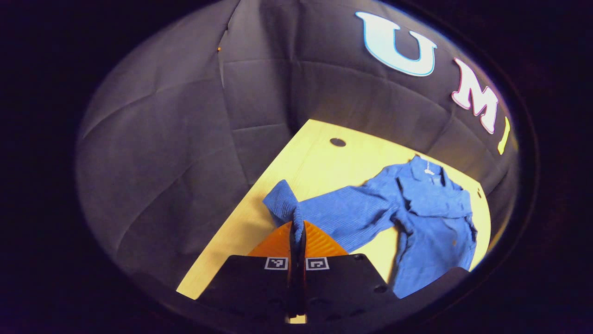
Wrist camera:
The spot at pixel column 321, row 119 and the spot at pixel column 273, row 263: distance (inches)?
23.7 inches
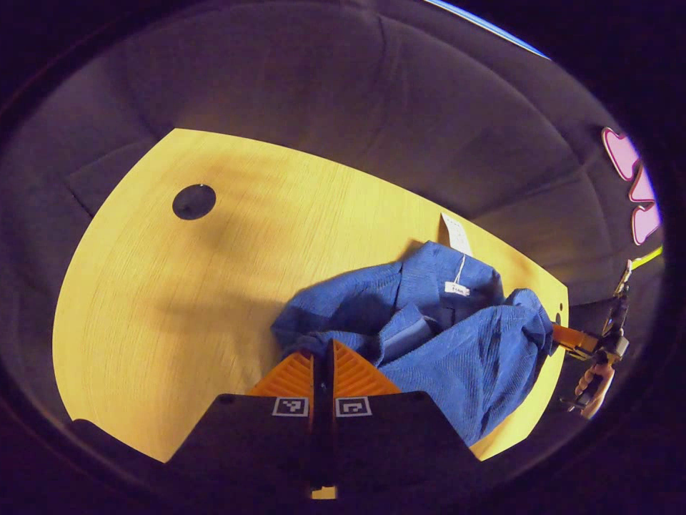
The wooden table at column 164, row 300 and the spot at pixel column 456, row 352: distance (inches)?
13.5 inches
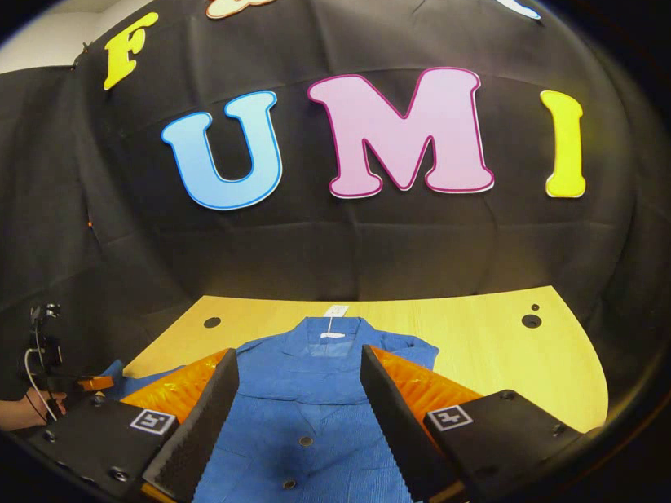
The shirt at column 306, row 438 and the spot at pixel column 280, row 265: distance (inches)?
19.9 inches
